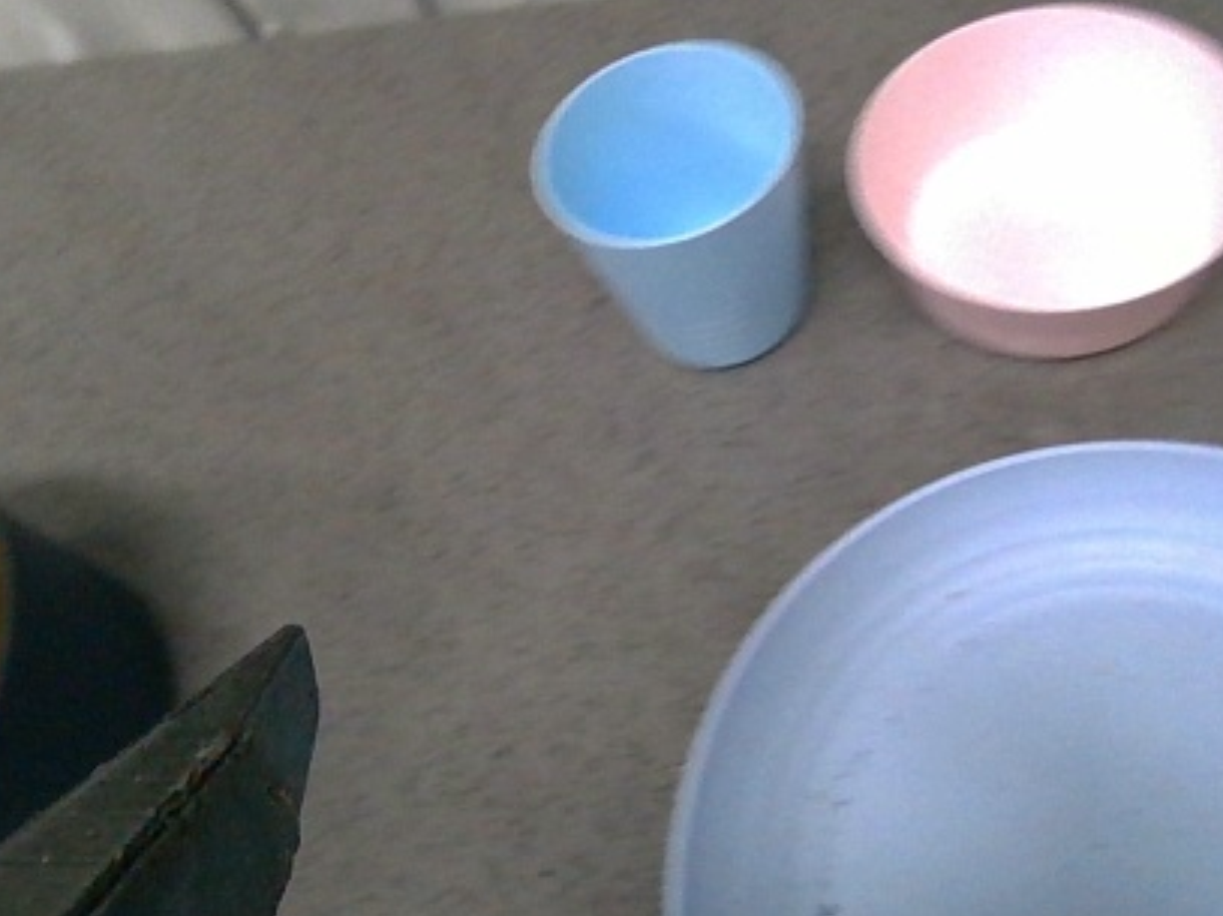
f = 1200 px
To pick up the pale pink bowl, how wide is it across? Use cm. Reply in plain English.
Edge to edge, the pale pink bowl spans 12.1 centimeters.
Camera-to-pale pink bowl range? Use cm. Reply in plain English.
Relative to the camera, the pale pink bowl sits at a depth of 39.9 centimeters.
